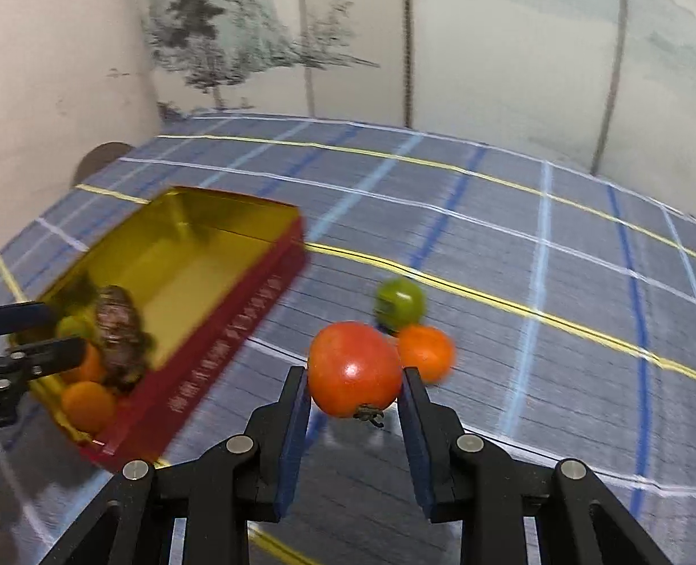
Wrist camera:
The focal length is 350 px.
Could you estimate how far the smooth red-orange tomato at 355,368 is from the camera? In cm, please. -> 10.3 centimeters
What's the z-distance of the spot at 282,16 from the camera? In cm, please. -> 95.8 centimeters
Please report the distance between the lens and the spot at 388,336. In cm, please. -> 23.7 centimeters
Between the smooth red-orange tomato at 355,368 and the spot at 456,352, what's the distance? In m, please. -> 0.143 meters
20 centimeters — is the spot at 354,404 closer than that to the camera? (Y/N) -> Y
